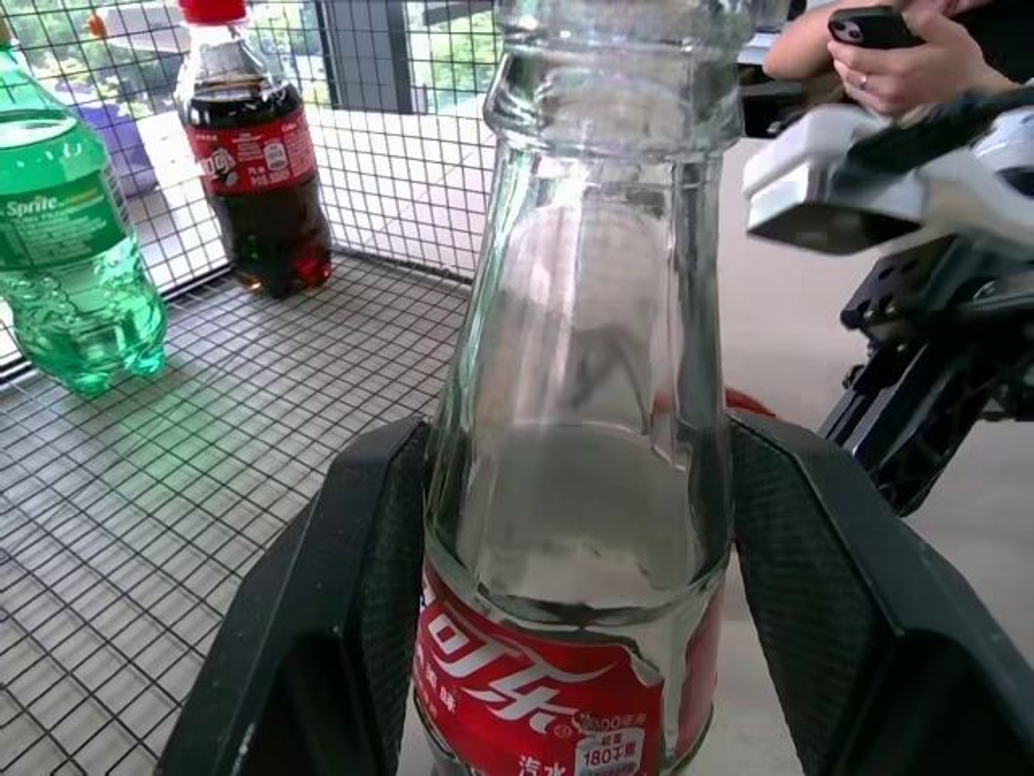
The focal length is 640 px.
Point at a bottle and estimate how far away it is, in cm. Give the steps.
Location: (243, 113)
Opposite edges: (198, 160), (305, 124)
Size in pixels = sqrt((305 - 198)^2 + (160 - 124)^2) = 113 px
Real size ≈ 5.5 cm
Depth = focal length * real size / size in pixels = 640 * 5.5 / 113 = 31.2 cm
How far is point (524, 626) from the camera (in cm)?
8.2
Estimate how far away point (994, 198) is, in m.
0.16
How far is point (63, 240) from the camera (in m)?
0.25
